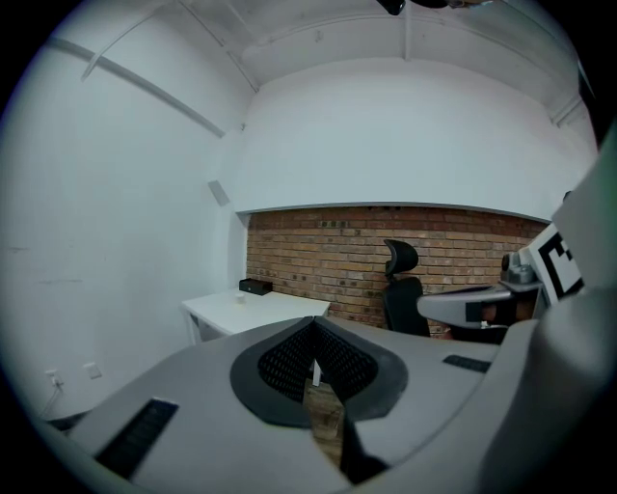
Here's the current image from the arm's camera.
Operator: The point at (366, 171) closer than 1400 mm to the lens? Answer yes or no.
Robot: Yes.
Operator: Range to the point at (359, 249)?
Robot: 946 mm.
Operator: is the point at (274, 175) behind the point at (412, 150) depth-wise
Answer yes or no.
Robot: Yes.
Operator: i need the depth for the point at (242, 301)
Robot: 822 mm.
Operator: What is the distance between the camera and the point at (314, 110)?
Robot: 927 mm.
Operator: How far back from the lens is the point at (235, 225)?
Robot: 1161 mm.
